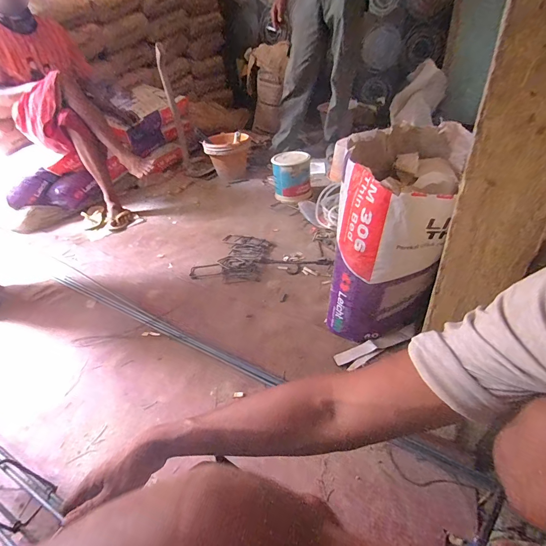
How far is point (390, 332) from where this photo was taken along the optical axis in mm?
802

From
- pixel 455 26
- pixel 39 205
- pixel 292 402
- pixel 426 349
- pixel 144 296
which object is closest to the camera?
pixel 426 349

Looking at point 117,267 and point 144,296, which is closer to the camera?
point 144,296

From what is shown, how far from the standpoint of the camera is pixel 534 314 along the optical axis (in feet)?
0.69

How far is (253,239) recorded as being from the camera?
127.8 centimetres

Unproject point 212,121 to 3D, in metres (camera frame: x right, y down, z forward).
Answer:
(-0.495, -1.239, 2.609)

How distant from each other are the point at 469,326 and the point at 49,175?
75.10 inches

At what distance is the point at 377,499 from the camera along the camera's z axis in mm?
561

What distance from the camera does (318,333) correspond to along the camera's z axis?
86.0 centimetres

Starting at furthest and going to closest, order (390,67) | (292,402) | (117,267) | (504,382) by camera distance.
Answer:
(390,67), (117,267), (292,402), (504,382)

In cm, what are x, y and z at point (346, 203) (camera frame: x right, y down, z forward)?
(14.7, -14.0, 64.3)

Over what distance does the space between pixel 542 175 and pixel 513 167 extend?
2.4cm

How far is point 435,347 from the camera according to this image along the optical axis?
0.28 meters

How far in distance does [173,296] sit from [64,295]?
0.42 m

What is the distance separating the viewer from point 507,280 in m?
0.36

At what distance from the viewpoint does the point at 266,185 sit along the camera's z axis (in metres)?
1.81

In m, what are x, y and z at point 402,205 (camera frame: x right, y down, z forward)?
(0.215, -0.113, 0.531)

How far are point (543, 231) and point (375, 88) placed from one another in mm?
2394

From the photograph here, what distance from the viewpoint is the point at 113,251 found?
1348 mm

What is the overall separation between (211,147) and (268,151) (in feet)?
1.55

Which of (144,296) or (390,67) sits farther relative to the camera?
(390,67)

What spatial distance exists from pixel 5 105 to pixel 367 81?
218.1 cm
